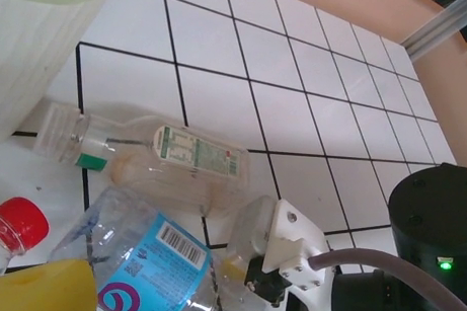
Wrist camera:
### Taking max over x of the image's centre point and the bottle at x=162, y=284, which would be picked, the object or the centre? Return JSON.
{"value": "the centre"}

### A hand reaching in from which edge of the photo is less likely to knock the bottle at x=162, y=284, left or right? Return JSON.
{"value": "right"}

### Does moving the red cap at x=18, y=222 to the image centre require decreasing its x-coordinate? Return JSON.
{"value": "no"}

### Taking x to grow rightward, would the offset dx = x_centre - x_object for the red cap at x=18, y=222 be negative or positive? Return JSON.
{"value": "positive"}

